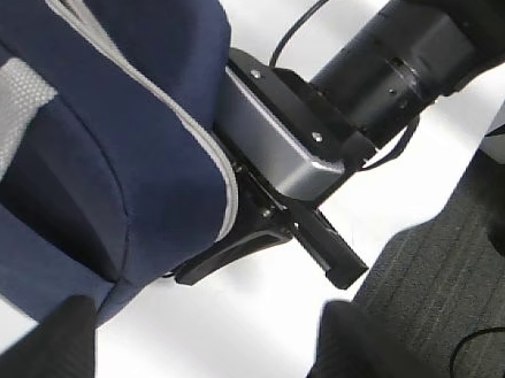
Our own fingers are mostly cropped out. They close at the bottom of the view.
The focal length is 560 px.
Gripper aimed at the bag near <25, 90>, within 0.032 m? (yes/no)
No
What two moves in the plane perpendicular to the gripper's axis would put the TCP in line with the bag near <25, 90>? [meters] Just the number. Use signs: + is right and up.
-0.063, 0.043
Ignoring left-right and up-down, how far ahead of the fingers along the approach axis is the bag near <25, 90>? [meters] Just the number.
0.093
